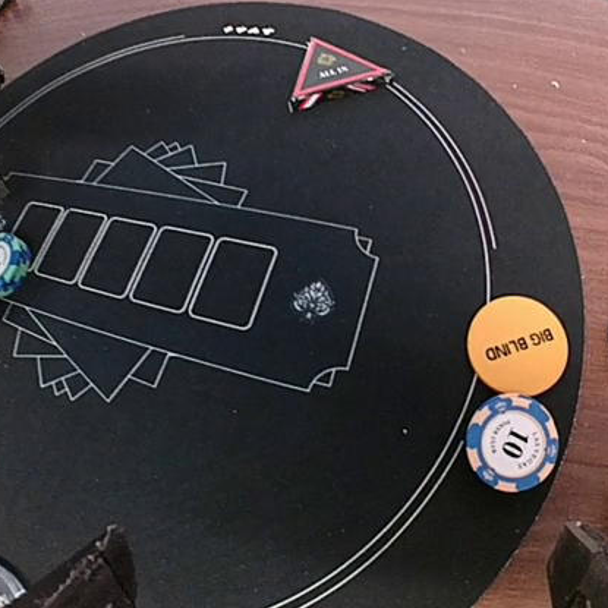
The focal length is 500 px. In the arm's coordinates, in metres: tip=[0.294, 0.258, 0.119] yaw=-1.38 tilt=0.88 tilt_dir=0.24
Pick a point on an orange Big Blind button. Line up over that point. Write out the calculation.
Orange Big Blind button: pixel (516, 340)
Going straight down, the gripper lands at: (364, 548)
Error right in the picture: about 0.072 m
Error up in the picture: about 0.087 m
Picture right, in the arm's axes = (cos(yaw), sin(yaw)) = (cos(-1.38), sin(-1.38)) = (0.190, -0.982)
Picture up, in the arm's axes = (-sin(yaw), cos(yaw)) = (0.982, 0.190)
Move = error right * picture right + error up * picture up = 0.072 * (0.190, -0.982) + 0.087 * (0.982, 0.190) = (0.099, -0.054) m
Target = tip + move = (0.294, 0.258) + (0.099, -0.054) = (0.393, 0.204) m
Distance to move = sqrt(0.099^2 + (-0.054)^2) = 0.113 m
Lined up already (within 0.02 m)? 0.113 >= 0.02, so no
